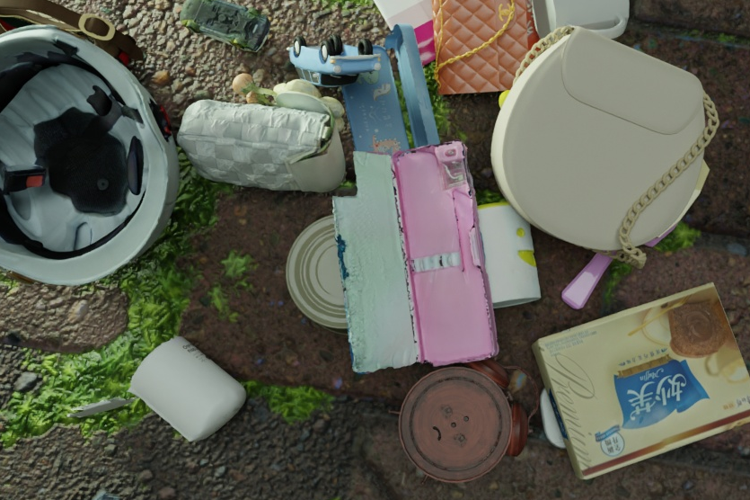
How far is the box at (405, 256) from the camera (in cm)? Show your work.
Edges: (408, 150), (434, 366)
True span ≈ 22.5 cm
Apparent span = √((434 − 408)² + (366 − 150)²) = 218 px
Focal length ≈ 820 px
Depth = focal length × true span ÷ apparent span = 820 × 22.5 ÷ 218 = 84.6 cm
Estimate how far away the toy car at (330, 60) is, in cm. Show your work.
Edges: (288, 51), (384, 51)
True span ≈ 10.6 cm
Apparent span = 384 − 288 = 96 px
Depth = focal length × true span ÷ apparent span = 820 × 10.6 ÷ 96 = 90.5 cm
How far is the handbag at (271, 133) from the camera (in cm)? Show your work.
Edges: (177, 131), (343, 150)
True span ≈ 18.4 cm
Apparent span = √((343 − 177)² + (150 − 131)²) = 167 px
Depth = focal length × true span ÷ apparent span = 820 × 18.4 ÷ 167 = 90.3 cm
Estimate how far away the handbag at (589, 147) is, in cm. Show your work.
Edges: (499, 98), (704, 184)
True span ≈ 22.9 cm
Apparent span = √((704 − 499)² + (184 − 98)²) = 222 px
Depth = focal length × true span ÷ apparent span = 820 × 22.9 ÷ 222 = 84.6 cm
